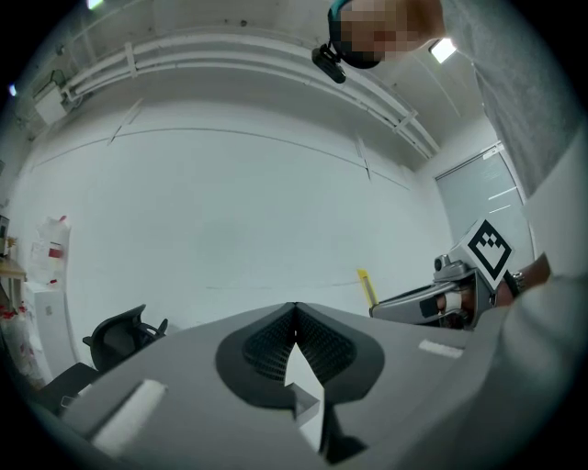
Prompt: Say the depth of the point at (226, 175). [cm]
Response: 78.7 centimeters.

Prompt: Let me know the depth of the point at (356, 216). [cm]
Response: 105.1 centimeters.

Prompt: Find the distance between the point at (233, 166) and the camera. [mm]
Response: 818 millimeters.

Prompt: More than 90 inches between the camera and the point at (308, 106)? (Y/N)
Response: N.

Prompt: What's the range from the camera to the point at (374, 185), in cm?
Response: 124.6 centimeters.

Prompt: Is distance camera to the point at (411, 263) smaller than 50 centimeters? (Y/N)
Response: N.

